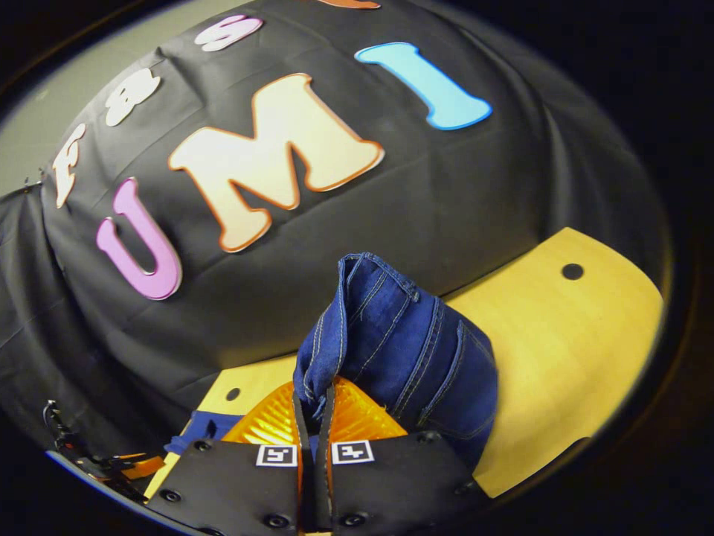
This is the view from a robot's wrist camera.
Given 0.06 metres, is the waist at pixel (401, 343) nearer the camera than that?
=> No
0.3 metres — is the point at (181, 314) closer than that to the camera?
=> No
In this picture, how far from the camera is the point at (320, 243)? (Unit: m)
=> 0.501 metres
What is the depth value of the point at (338, 245)? (Unit: m)
=> 0.506 metres
What's the depth of the point at (470, 204) in this frame? (Unit: m)
=> 0.487 metres
